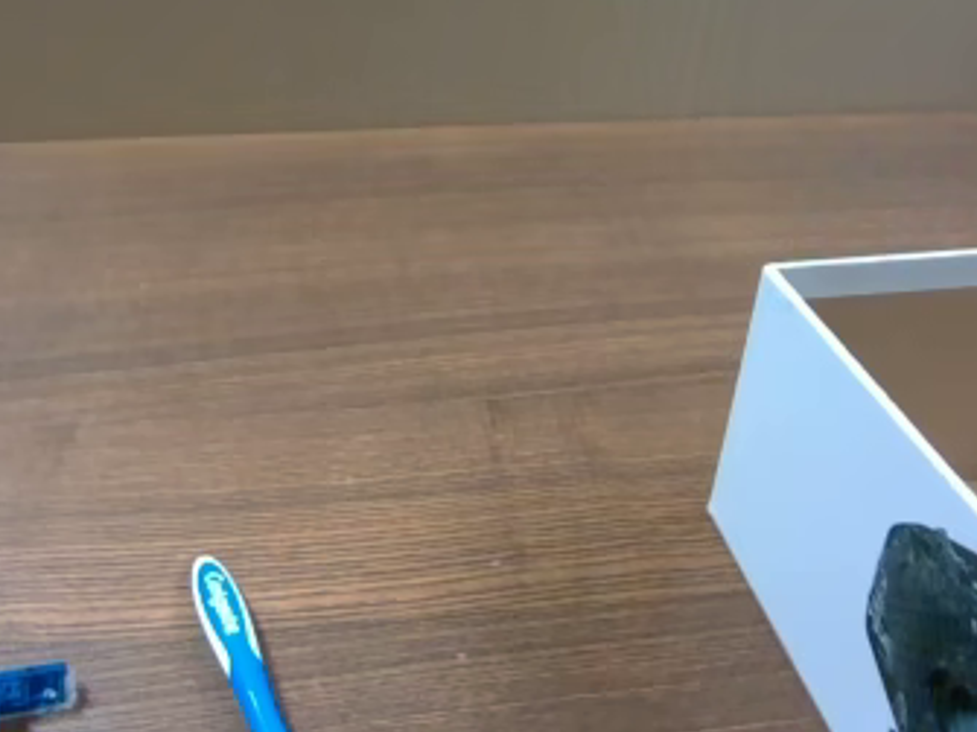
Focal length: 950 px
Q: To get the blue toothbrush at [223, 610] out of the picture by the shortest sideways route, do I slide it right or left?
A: Left.
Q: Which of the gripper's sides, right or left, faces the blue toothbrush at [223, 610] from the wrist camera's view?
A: Left.
